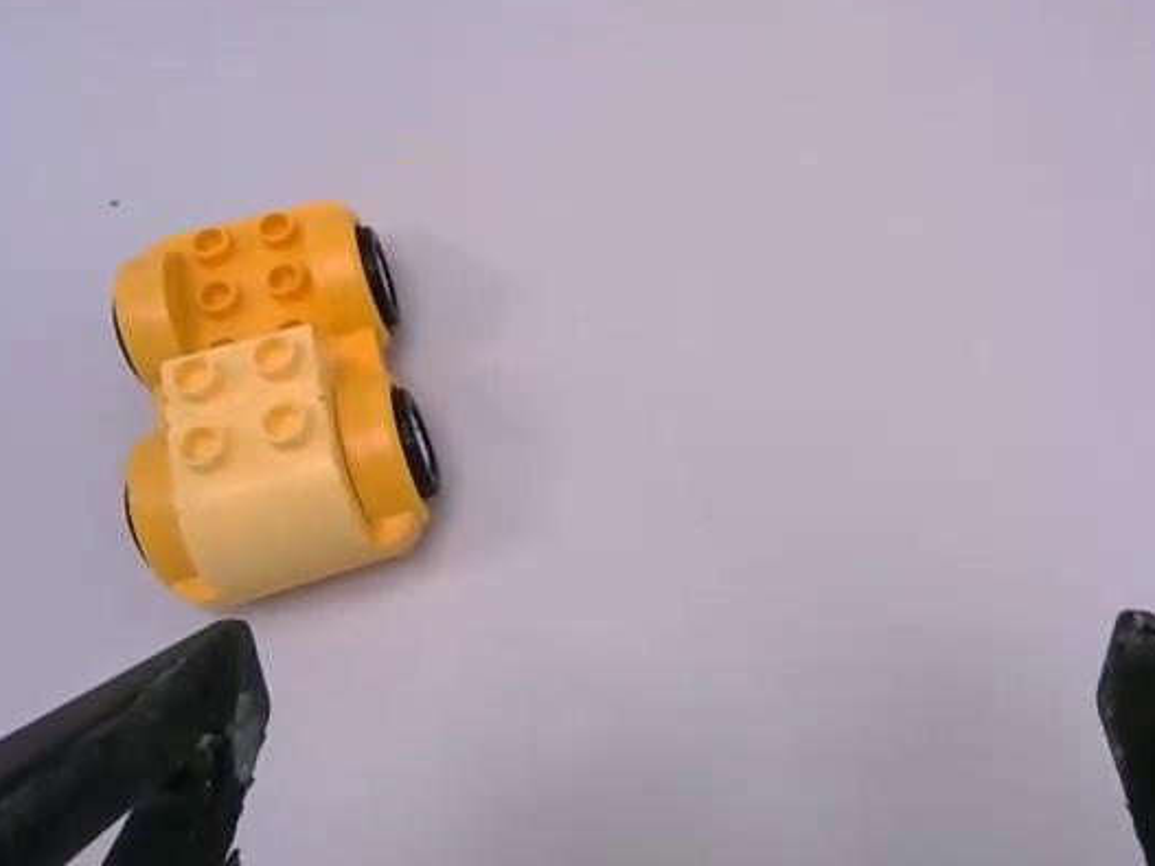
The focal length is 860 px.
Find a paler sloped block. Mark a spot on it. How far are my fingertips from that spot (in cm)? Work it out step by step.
Where the fingertips would meet: at (686, 665), depth ≈ 9.5 cm
Paler sloped block: at (272, 496), depth ≈ 17.1 cm
Ahead = object depth - fingertip depth = 17.1 - 9.5 = 7.6 cm
Right of the fingertips ≈ -8.2 cm
Down from the fingertips ≈ -0.6 cm
Total distance = √(ahead² + right² + down²) = √(7.6² + (-8.2)² + (-0.6)²) = 11.2 cm
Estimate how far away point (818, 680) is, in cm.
19.4
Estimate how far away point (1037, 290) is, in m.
0.245
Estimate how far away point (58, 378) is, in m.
0.219
